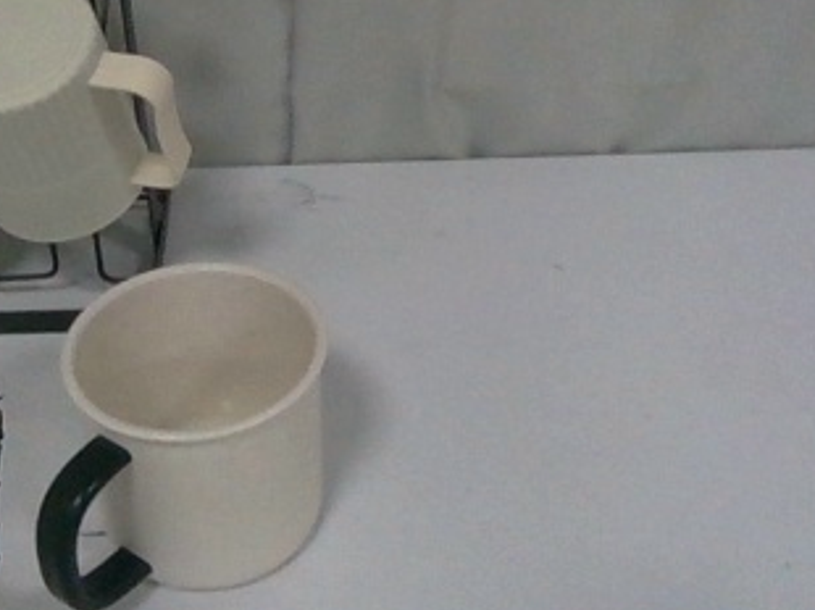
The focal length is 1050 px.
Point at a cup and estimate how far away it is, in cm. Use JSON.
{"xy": [195, 361], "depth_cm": 43.6}
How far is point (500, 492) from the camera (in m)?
0.422
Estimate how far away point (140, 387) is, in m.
0.424
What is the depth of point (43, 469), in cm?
43.6
